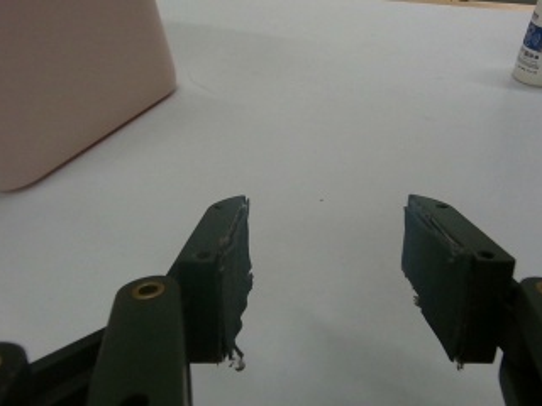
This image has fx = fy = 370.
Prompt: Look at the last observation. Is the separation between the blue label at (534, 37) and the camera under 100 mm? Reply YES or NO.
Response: NO

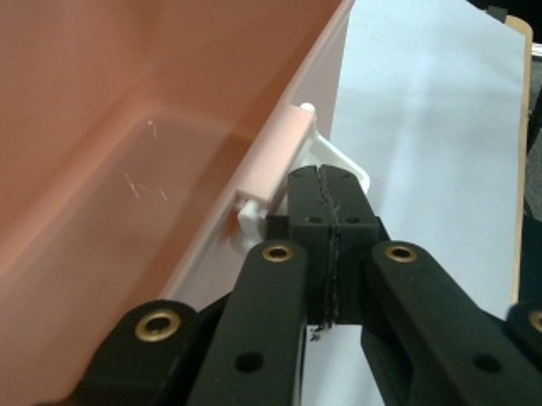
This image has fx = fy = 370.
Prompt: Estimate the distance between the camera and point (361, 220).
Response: The camera sees point (361, 220) at a depth of 84 mm.

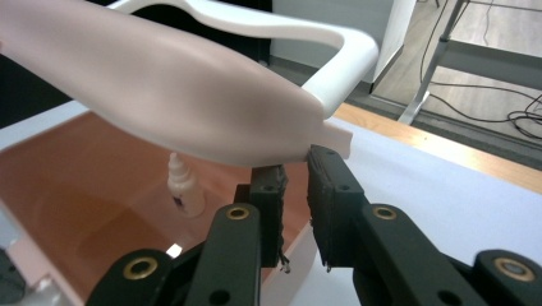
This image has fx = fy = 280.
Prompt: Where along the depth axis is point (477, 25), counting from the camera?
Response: The z-distance from the camera to point (477, 25) is 2576 mm.

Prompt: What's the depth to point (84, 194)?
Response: As far as I can tell, point (84, 194) is 268 mm from the camera.

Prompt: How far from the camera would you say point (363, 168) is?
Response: The camera is separated from point (363, 168) by 370 mm.

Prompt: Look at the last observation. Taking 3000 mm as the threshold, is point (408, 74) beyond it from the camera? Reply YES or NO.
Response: NO

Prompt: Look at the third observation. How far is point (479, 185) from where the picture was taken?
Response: From the lens, point (479, 185) is about 349 mm away.

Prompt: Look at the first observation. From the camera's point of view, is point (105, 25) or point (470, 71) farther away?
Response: Comparing point (105, 25) and point (470, 71), the more distant object is point (470, 71).

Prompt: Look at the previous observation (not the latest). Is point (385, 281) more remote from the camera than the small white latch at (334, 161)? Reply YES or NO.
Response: NO

